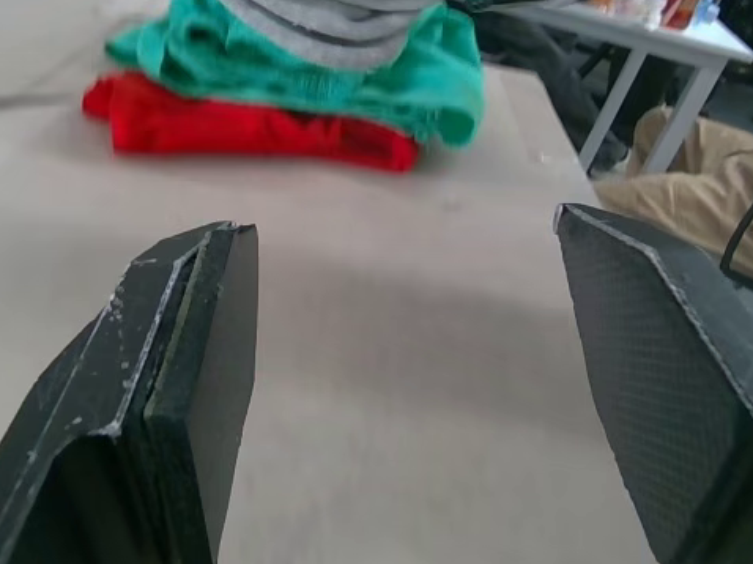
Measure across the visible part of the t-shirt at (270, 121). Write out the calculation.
Actual size ≈ 17.8 cm
Edges: (82, 109), (394, 130)
Size in the image = √((394 − 82)² + (130 − 109)²) = 313 px
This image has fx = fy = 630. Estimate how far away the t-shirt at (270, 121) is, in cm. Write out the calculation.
Distance = focal length × actual size ÷ size in the image = 630 × 17.8 ÷ 313 = 35.8 cm
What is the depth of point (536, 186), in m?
0.408
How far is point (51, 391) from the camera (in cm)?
6.1
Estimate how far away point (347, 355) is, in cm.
24.3
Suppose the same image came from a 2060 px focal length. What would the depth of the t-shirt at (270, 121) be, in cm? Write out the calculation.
Distance = focal length × actual size ÷ size in the image = 2060 × 17.8 ÷ 313 = 117.2 cm
